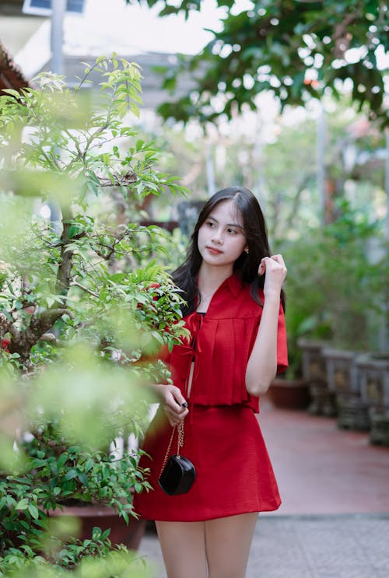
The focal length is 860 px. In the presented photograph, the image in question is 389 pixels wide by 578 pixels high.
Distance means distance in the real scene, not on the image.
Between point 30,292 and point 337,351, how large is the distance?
25.3 ft

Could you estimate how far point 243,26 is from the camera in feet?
20.3

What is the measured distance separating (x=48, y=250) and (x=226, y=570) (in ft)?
4.04

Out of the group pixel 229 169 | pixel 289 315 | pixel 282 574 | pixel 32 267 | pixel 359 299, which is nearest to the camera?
pixel 32 267

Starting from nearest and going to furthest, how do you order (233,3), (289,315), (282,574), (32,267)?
(32,267), (282,574), (233,3), (289,315)

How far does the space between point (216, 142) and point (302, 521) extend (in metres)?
12.6

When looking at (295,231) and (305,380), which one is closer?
(305,380)

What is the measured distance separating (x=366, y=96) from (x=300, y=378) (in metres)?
6.45

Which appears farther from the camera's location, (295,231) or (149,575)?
(295,231)

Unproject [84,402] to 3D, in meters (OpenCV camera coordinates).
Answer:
(-0.22, 0.22, 1.70)

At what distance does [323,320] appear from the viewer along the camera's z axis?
11.9m

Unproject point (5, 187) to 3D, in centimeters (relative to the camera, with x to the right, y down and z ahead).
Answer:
(-53, -29, 241)

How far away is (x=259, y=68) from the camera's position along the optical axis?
20.6 ft

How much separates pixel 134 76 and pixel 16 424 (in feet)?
3.26

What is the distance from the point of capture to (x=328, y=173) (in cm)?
1534

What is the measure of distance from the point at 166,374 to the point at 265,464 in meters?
0.58

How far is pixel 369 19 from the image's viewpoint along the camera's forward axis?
5742 millimetres

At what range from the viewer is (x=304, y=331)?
39.0ft

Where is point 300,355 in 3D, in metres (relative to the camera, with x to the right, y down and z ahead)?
(1.48, 0.93, 11.94)

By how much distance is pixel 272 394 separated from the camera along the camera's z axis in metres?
11.7

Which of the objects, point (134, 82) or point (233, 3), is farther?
point (233, 3)

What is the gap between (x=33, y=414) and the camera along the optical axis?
2223mm

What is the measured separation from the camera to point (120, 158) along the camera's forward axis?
2.45 meters
